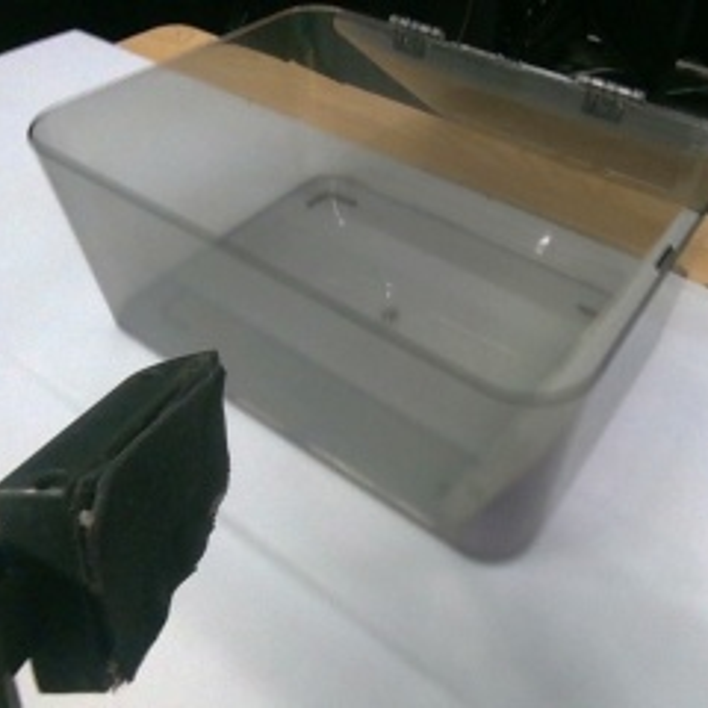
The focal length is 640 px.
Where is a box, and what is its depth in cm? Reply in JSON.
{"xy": [387, 213], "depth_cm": 37.2}
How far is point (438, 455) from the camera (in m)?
0.198
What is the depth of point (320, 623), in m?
0.215
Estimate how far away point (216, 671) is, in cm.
20.5
